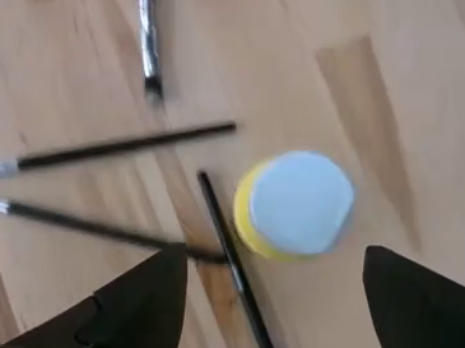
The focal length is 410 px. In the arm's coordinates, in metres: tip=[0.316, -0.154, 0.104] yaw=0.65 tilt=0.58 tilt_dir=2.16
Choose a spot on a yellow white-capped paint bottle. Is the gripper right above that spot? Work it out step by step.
Yellow white-capped paint bottle: pixel (294, 196)
Going straight down, the gripper lands at: (253, 283)
Offset right in the picture: about 0.005 m
Offset up in the picture: about 0.019 m
Picture right, in the arm's axes = (cos(yaw), sin(yaw)) = (cos(0.65), sin(0.65)) = (0.796, 0.605)
Picture up, in the arm's axes = (-sin(yaw), cos(yaw)) = (-0.605, 0.796)
Move = offset right * picture right + offset up * picture up = 0.005 * (0.796, 0.605) + 0.019 * (-0.605, 0.796) = (-0.008, 0.018) m
Target = tip + move = (0.316, -0.154) + (-0.008, 0.018) = (0.308, -0.136) m
Distance to move = sqrt((-0.008)^2 + 0.018^2) = 0.01970 m
Lined up (within 0.02 m)? 0.01970 < 0.02, so yes
